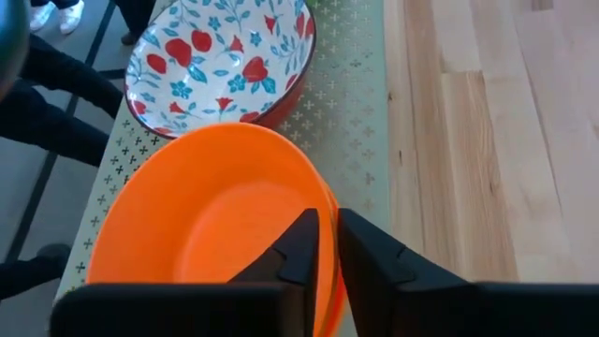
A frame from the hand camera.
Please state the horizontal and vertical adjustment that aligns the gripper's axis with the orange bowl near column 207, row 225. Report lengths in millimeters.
Left 58 millimeters / down 22 millimeters.
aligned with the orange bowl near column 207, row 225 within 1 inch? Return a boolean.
False
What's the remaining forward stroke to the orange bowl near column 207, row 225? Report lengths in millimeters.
~37 millimeters.
